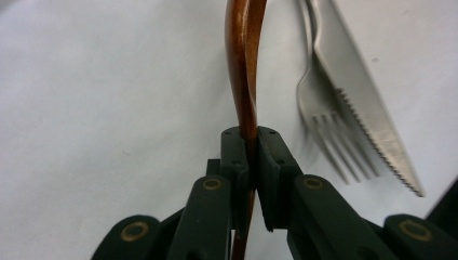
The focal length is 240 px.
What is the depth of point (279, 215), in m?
0.070
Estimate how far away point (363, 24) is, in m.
0.141
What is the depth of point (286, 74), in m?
0.132
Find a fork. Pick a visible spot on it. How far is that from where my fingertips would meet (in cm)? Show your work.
Where the fingertips would meet: at (248, 145), depth: about 11.4 cm
Fork: at (334, 129), depth: about 13.0 cm
Forward = object depth - fingertip depth = 13.0 - 11.4 = 1.6 cm
Right of the fingertips: about 4.9 cm
Down from the fingertips: about -0.8 cm
Distance = sqrt(forward^2 + right^2 + down^2) = sqrt(1.6^2 + 4.9^2 + (-0.8)^2) = 5.2 cm
